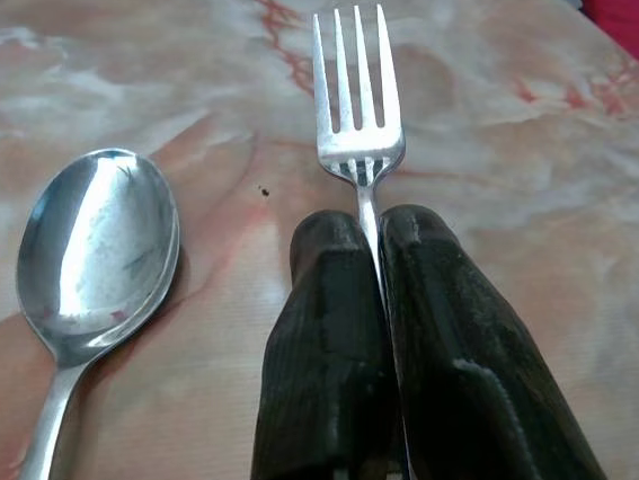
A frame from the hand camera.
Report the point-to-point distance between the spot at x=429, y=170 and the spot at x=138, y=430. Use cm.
12.5 centimetres

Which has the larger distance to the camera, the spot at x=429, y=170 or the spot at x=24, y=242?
The spot at x=429, y=170

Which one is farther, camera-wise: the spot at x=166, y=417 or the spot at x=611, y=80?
The spot at x=611, y=80

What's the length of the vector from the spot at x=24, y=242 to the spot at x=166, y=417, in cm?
6.1 centimetres

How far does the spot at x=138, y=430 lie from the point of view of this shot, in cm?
10.1 centimetres

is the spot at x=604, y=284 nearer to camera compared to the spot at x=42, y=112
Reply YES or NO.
YES

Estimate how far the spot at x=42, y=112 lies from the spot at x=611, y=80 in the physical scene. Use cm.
25.7 centimetres

